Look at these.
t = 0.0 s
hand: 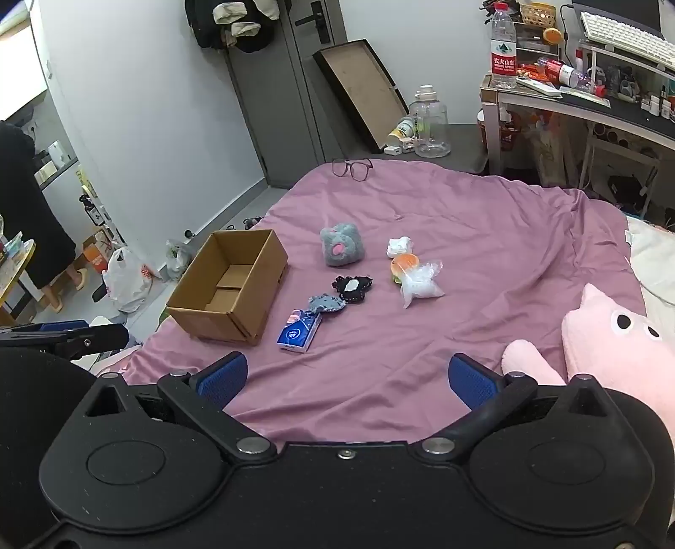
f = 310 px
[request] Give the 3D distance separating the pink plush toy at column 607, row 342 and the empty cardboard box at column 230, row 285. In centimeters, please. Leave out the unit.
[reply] 66.2
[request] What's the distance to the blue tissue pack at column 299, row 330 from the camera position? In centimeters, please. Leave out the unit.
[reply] 48.9
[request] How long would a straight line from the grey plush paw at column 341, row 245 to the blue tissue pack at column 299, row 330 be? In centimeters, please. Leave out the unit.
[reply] 17.1
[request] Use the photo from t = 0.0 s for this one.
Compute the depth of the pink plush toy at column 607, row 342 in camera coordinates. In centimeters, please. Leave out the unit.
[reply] 29.1
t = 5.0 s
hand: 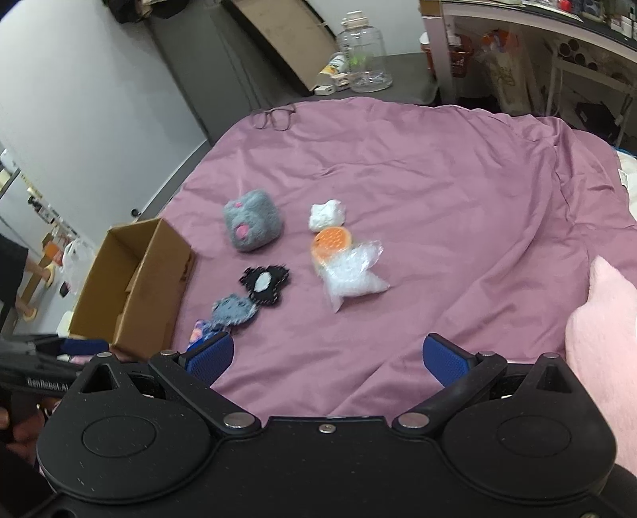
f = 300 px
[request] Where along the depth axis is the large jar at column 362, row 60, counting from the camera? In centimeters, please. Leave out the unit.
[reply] 63.0
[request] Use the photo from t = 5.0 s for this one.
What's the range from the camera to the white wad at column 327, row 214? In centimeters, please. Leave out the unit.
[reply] 38.1
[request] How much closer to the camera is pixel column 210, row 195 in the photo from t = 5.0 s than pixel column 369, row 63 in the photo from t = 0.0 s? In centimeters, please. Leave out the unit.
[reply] 50.4
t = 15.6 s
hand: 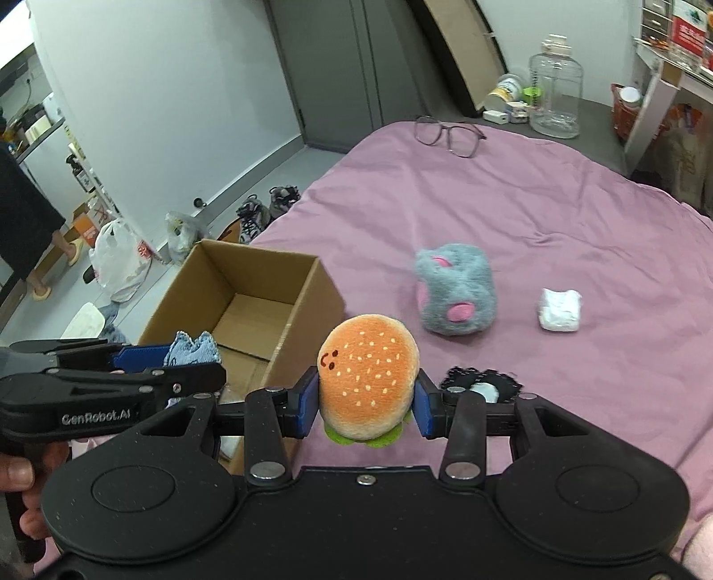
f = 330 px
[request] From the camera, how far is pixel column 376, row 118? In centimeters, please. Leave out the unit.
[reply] 124.4
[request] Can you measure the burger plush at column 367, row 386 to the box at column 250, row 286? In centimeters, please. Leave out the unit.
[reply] 27.9
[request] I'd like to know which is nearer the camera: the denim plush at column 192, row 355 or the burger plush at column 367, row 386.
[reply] burger plush
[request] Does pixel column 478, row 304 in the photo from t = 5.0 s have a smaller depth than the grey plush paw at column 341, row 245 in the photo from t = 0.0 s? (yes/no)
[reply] yes
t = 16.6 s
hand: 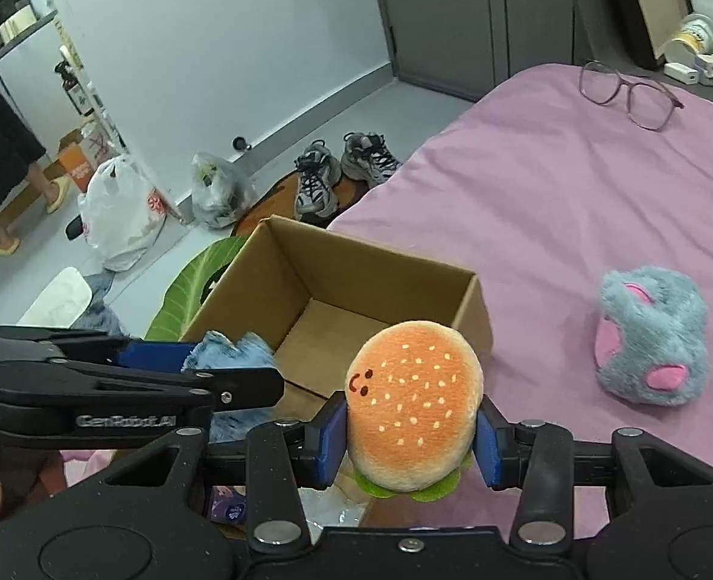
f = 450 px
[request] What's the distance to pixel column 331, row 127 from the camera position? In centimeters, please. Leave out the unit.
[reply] 143.8
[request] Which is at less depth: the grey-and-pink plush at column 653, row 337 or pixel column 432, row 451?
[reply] pixel column 432, row 451
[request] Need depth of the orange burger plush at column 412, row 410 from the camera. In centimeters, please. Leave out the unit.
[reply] 12.0
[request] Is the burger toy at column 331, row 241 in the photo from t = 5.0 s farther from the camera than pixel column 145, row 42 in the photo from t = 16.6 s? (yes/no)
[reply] no
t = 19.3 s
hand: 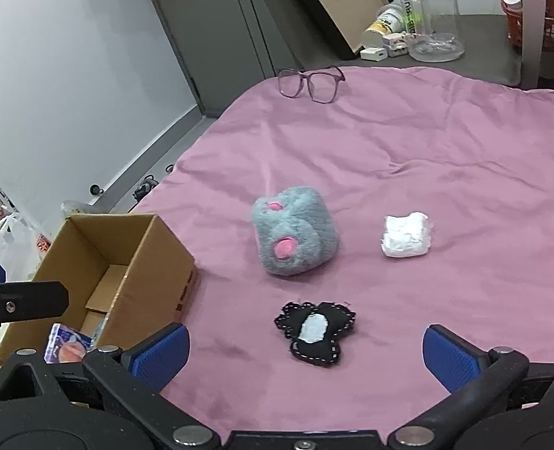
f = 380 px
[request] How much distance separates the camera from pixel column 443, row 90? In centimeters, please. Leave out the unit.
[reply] 48.7
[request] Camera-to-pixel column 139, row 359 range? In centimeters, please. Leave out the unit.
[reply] 9.4
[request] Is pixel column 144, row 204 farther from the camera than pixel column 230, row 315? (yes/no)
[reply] yes
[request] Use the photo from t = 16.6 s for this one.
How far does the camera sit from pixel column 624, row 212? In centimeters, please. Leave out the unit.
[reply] 34.0
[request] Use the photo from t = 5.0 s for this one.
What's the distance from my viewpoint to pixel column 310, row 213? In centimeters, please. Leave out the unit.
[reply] 43.2
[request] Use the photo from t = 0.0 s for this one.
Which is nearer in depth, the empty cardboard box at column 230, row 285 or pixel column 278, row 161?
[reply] empty cardboard box at column 230, row 285
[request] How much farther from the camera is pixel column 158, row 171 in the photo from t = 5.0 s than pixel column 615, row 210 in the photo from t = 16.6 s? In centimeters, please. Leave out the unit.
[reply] 105.5
